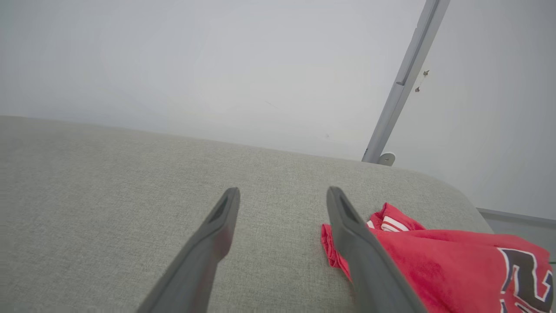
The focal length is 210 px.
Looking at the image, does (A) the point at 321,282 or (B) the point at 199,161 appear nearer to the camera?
(A) the point at 321,282

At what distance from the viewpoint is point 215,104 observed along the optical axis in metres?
0.539

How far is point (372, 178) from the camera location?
0.364 metres

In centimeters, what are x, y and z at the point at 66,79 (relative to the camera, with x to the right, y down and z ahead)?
(-54.3, -19.5, 52.9)

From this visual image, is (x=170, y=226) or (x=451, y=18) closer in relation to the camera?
(x=170, y=226)

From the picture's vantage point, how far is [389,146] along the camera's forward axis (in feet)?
2.096

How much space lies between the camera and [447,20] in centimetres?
43.3

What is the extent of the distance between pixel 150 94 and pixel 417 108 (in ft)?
2.279

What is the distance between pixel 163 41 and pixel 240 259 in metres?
0.474

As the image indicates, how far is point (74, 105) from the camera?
1.875ft

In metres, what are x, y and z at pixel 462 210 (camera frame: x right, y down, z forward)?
(0.293, 0.087, 0.330)

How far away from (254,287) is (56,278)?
18.8cm

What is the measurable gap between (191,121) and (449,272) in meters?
0.579

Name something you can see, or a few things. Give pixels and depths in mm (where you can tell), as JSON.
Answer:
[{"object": "large black numeral", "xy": [523, 273]}, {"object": "red garment", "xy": [435, 261], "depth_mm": 179}]

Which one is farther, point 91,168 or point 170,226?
point 91,168

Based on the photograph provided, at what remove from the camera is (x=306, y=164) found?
0.370m

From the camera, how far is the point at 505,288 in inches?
6.90

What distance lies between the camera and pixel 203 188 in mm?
295
